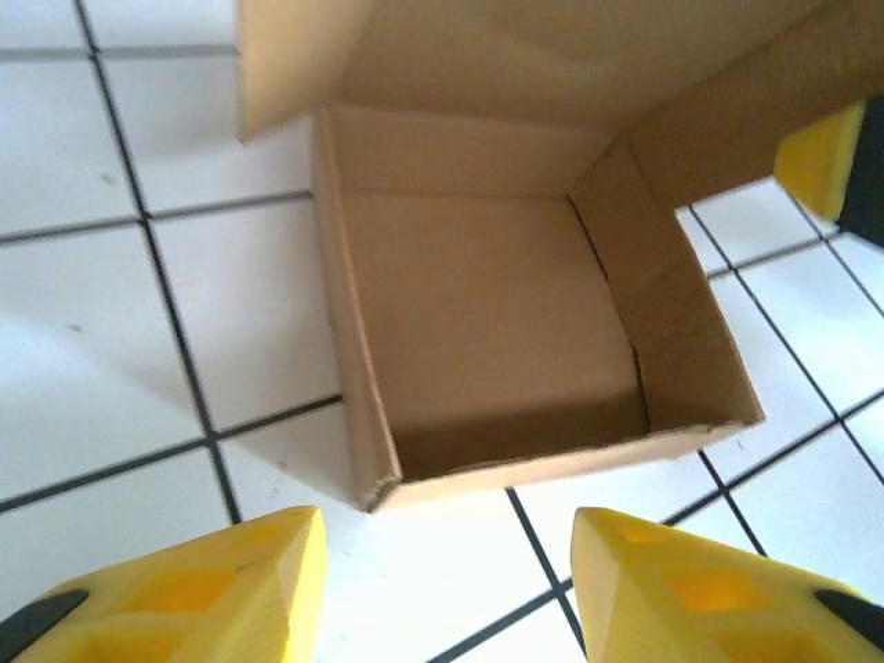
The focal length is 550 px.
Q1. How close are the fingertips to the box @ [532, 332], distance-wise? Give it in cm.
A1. 17.4

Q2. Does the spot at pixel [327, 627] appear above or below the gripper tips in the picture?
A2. below

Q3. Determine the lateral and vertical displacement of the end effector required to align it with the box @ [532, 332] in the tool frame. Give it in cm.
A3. 4.2 to the right, then 4.2 down

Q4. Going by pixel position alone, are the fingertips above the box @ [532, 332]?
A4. no

